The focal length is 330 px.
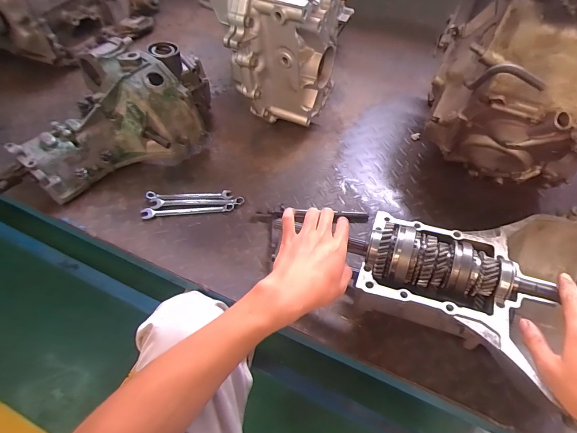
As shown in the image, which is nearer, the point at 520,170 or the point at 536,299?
the point at 536,299

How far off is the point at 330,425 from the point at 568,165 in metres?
0.890

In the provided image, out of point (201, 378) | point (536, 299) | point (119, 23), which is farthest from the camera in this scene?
point (119, 23)

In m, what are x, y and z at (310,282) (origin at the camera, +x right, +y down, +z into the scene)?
(0.025, 0.074, 0.371)

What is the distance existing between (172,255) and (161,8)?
0.906 metres

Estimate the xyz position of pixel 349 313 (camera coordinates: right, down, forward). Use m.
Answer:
(0.093, 0.148, 0.509)

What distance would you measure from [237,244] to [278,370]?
569 millimetres

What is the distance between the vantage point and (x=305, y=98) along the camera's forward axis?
2.208 ft

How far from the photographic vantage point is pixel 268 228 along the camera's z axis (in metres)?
0.610

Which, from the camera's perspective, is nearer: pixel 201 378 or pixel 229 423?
pixel 201 378

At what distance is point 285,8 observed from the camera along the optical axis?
0.506 m

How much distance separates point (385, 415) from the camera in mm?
982

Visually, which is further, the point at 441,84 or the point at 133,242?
the point at 441,84

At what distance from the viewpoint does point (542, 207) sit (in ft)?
2.142

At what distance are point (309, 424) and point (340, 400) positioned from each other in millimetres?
114

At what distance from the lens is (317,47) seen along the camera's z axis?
616 millimetres

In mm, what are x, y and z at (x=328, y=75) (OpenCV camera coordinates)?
(84, -300, 714)

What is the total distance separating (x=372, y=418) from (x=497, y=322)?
2.501ft

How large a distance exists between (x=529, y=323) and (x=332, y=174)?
0.418 m

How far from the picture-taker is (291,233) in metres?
0.424

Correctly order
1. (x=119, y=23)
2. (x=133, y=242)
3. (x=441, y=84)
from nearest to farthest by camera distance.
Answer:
(x=133, y=242) → (x=441, y=84) → (x=119, y=23)

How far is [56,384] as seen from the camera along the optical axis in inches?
40.36

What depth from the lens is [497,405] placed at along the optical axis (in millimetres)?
435
